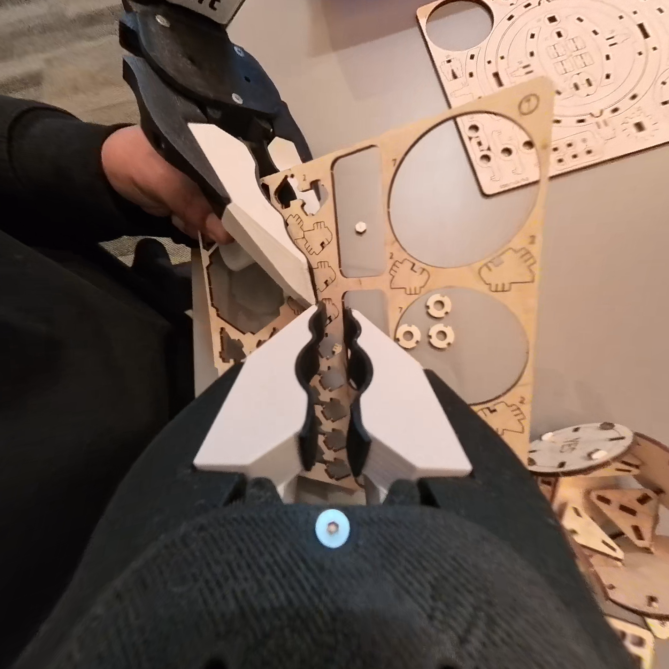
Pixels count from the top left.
What's the depth to the spot at pixel <635, 313>?
=> 7.4 inches
Give the depth of the spot at pixel <516, 122> relative to the camera.
=> 3.7 inches
Depth reading at the spot at pixel <275, 191>?
=> 5.9 inches
Range to the spot at pixel <30, 497>?
=> 5.4 inches
Judging from the image, how far is the spot at pixel <516, 122> from the spot at pixel <590, 72>?
=> 8.5 inches
Measure how far the spot at pixel <218, 62> and the spot at pixel <275, 191> are from each other.
=> 2.9 inches
